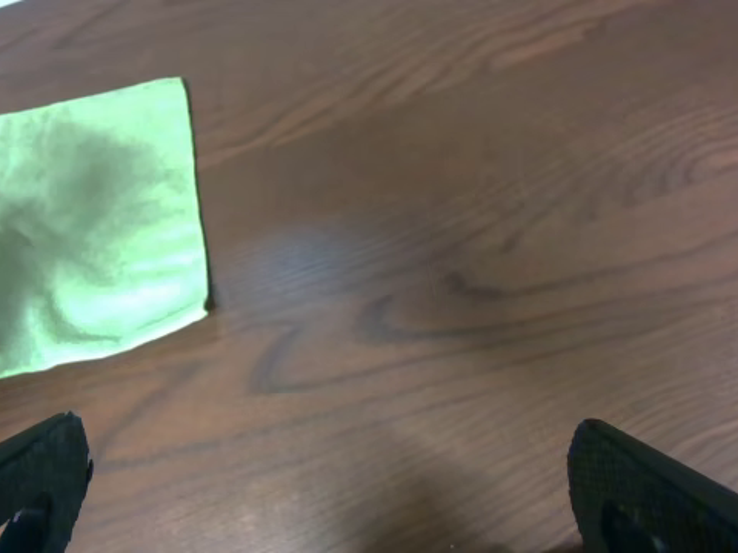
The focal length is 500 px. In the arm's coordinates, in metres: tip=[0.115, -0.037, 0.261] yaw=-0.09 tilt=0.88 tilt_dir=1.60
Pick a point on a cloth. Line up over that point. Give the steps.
Cloth: pixel (83, 283)
Spot straight below the gripper: (380, 495)
Gap right in the image ≈ -0.248 m
Gap up in the image ≈ 0.165 m
Image right, in the arm's axes = (cos(yaw), sin(yaw)) = (cos(-0.09), sin(-0.09)) = (0.996, -0.090)
Image up, in the arm's axes = (-sin(yaw), cos(yaw)) = (0.090, 0.996)
Move = gap right · image right + gap up · image up = -0.248 · (0.996, -0.090) + 0.165 · (0.090, 0.996) = (-0.232, 0.187) m
New position = tip + move = (0.115, -0.037) + (-0.232, 0.187) = (-0.117, 0.150) m
Distance to move = √((-0.232)² + 0.187²) = 0.298 m
Already lined up (within 0.02 m)? 0.298 ≥ 0.02, so no
